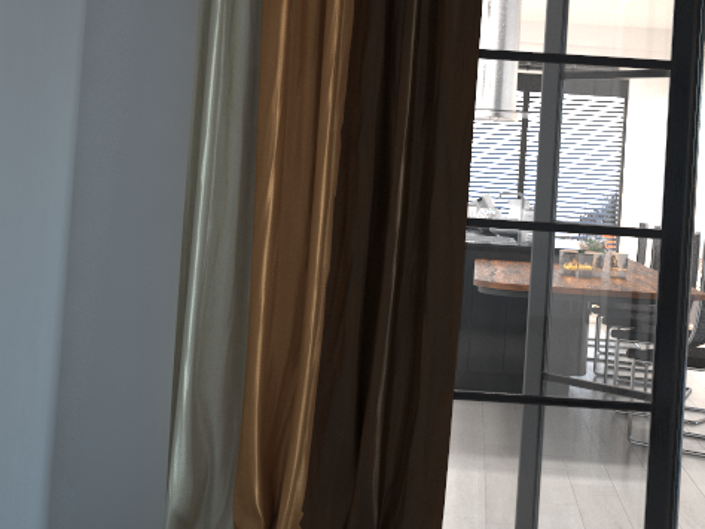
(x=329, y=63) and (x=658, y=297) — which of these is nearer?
(x=329, y=63)

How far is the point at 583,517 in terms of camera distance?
13.1 ft

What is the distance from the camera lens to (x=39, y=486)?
3.82 m

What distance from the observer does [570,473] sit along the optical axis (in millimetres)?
4003

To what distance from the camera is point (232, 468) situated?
3.82 metres

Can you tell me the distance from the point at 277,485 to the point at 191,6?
1381mm

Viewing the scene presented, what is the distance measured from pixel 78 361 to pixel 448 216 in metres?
1.16

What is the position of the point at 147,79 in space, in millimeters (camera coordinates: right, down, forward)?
(-588, -535, 3832)

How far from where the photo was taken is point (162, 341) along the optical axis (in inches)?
152

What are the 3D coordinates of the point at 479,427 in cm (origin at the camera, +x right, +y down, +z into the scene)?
(39, 49, 402)

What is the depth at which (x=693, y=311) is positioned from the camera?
1212 cm

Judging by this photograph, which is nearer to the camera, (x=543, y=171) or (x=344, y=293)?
(x=344, y=293)

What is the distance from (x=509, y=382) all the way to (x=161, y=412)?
1.02m

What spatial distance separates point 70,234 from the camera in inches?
153

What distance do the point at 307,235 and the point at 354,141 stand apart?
0.29m

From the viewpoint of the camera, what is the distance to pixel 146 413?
3887 millimetres

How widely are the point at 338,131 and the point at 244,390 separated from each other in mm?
760

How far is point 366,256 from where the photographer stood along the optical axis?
12.1ft

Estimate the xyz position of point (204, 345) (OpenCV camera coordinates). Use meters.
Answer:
(-0.41, 0.22, 3.78)

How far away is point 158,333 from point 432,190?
2.96 ft

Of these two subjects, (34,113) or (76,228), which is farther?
(76,228)
